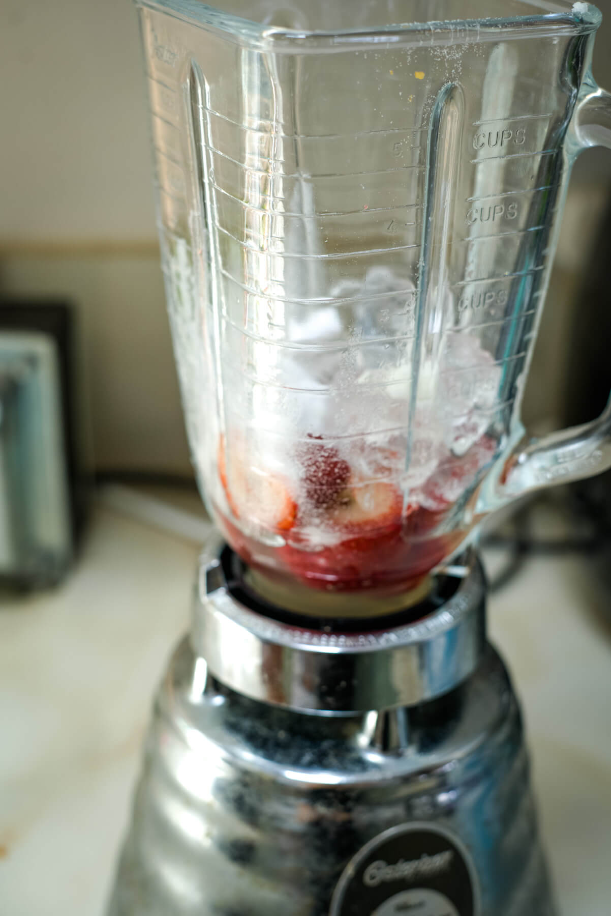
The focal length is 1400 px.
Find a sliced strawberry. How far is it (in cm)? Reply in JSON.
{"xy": [254, 491], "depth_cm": 46.5}
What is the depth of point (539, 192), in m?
0.43
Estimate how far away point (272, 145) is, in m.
0.42
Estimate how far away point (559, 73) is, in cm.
41.3
